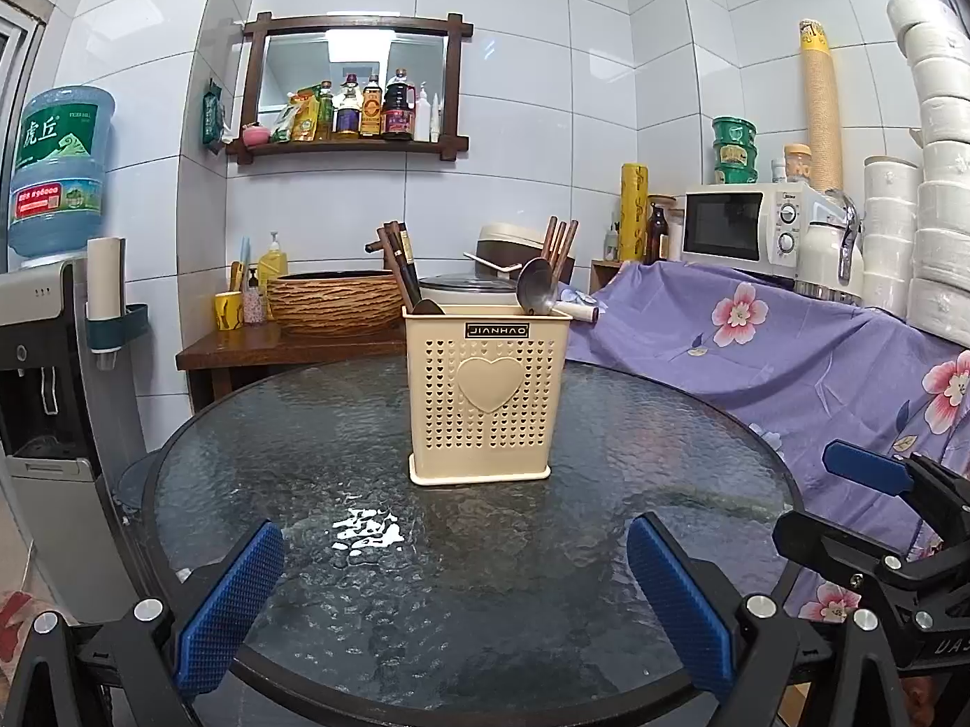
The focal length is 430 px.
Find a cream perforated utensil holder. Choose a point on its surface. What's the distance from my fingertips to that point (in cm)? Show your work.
Where the fingertips would meet: pixel (455, 507), depth ≈ 13.1 cm
Cream perforated utensil holder: pixel (482, 394), depth ≈ 36.4 cm
Forward = object depth − fingertip depth = 36.4 − 13.1 = 23.3 cm
Right of the fingertips ≈ 2.3 cm
Down from the fingertips ≈ -3.6 cm
Distance = √(forward² + right² + down²) = √(23.3² + 2.3² + (-3.6)²) = 23.7 cm
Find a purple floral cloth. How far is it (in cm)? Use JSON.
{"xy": [808, 359], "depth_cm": 61.6}
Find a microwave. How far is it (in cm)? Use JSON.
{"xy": [745, 226], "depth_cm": 87.5}
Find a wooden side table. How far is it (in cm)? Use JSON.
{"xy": [276, 349], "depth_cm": 90.2}
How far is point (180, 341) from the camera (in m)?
0.889
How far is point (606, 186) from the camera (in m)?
1.411
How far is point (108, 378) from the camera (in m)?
0.740
